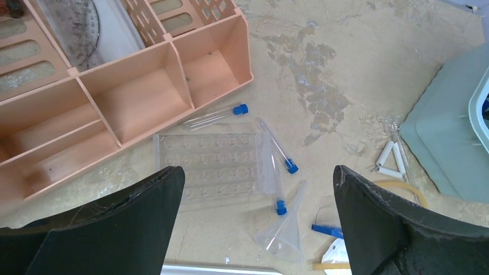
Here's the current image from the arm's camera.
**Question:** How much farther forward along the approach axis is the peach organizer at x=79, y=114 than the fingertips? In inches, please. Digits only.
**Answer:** 4.3

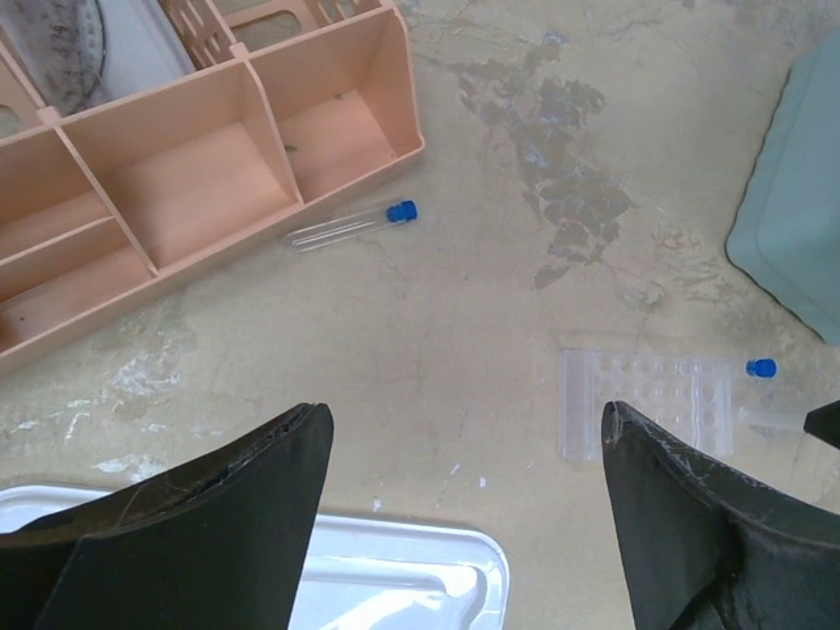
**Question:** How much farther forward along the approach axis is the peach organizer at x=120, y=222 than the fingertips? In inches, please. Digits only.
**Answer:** 4.6

